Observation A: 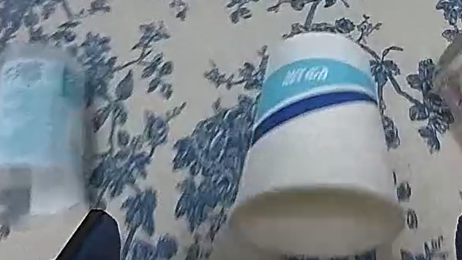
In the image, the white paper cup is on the right.
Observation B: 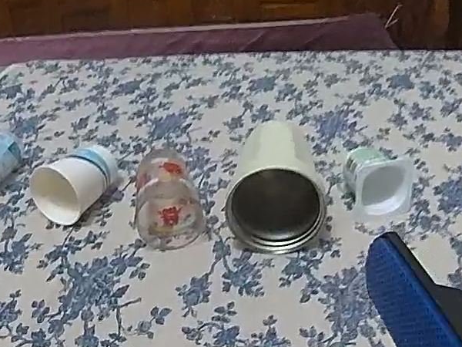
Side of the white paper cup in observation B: left.
